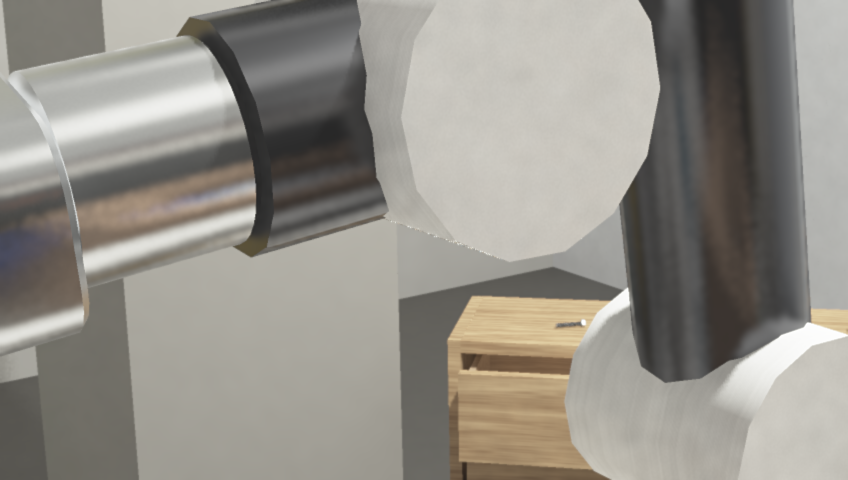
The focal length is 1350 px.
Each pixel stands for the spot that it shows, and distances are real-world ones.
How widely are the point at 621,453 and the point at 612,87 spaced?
0.646ft

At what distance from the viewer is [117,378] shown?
1.663 meters

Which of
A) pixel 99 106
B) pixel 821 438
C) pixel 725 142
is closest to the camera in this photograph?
pixel 99 106

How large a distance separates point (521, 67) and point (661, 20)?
11.3 centimetres

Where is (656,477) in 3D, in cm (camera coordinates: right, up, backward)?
(8.8, -9.0, -51.1)

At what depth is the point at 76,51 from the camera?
5.341ft

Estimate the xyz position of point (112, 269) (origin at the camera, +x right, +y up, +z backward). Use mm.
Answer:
(-78, -7, -341)

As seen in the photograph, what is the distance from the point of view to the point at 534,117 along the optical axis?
14.25 inches

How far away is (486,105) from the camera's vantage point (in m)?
0.352

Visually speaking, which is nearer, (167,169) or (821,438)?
(167,169)

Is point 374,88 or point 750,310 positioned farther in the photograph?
point 750,310

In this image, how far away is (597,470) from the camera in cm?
55.9

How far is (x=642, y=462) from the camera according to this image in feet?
1.691

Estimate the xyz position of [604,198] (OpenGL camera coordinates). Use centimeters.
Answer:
(5.1, 1.2, -38.2)

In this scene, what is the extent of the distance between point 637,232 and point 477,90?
16.0cm

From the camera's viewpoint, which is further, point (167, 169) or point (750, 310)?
point (750, 310)

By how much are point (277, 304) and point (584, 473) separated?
0.456m

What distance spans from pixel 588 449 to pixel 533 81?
0.227m

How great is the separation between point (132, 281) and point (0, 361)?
2303mm

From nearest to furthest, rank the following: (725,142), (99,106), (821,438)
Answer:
(99,106) < (725,142) < (821,438)

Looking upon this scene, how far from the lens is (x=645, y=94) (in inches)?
15.06

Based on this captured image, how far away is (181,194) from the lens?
33.6cm

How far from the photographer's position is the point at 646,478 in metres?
0.517
